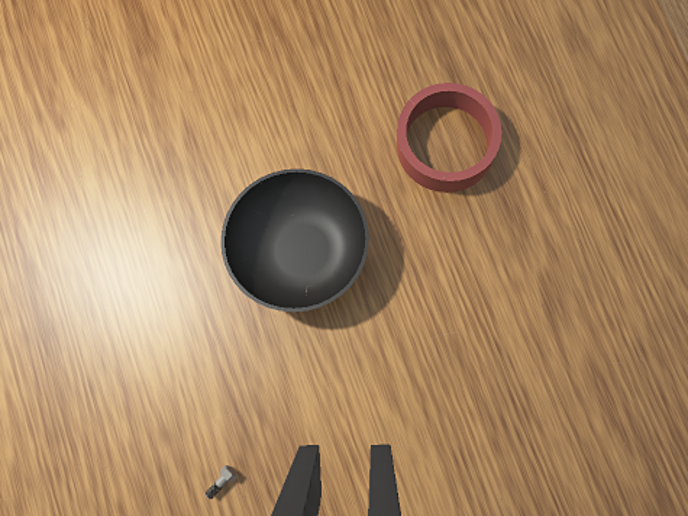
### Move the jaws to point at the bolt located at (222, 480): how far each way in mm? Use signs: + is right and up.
(-122, -164)

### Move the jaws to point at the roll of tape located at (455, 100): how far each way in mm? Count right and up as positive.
(79, 137)

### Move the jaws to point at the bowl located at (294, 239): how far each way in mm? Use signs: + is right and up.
(-67, 18)

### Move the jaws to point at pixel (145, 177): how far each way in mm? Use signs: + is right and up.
(-204, 71)

